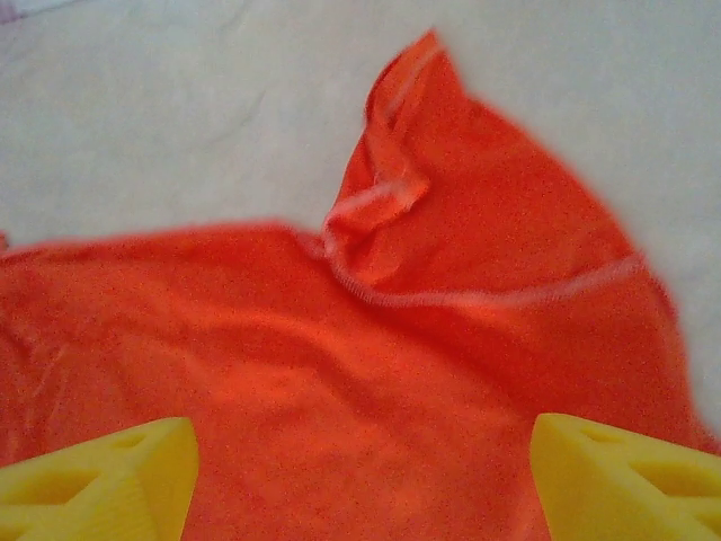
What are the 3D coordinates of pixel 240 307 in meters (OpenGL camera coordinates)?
(-0.077, -0.024, -0.298)

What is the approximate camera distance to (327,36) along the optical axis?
303 mm

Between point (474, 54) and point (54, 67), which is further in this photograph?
point (54, 67)

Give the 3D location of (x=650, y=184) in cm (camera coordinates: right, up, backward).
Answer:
(15.6, 4.6, -23.1)

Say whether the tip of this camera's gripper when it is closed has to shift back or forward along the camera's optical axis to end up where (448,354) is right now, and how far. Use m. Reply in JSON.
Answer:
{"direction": "forward", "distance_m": 0.157}

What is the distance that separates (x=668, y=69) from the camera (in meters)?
0.233

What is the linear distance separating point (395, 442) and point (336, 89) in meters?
0.227

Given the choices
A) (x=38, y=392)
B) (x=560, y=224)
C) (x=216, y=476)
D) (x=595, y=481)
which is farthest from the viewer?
(x=38, y=392)

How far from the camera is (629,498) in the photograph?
6.1 cm

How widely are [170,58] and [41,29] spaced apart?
0.159 metres

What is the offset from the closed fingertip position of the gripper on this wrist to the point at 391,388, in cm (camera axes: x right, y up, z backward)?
(2.0, -3.2, -16.4)

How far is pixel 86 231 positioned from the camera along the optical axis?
359 mm

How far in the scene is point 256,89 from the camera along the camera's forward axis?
12.51 inches

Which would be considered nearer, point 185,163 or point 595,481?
point 595,481

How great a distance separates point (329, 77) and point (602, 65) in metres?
0.165

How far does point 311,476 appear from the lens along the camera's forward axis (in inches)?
10.53

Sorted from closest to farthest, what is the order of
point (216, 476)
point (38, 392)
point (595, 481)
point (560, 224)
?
point (595, 481)
point (560, 224)
point (216, 476)
point (38, 392)

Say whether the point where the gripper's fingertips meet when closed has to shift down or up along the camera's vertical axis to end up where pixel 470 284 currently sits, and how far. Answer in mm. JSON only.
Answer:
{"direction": "up", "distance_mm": 28}

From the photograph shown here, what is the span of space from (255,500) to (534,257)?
0.224 metres

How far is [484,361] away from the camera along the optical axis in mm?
244

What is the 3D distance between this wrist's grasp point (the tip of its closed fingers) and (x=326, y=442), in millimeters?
188

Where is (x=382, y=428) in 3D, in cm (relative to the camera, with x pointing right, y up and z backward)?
(1.6, -9.1, -25.6)

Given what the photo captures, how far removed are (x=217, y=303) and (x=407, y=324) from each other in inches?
5.25

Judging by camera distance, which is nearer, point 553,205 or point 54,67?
point 553,205

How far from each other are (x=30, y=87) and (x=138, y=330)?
261 mm

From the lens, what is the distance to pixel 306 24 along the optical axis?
1.013 ft

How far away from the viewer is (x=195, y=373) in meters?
0.302
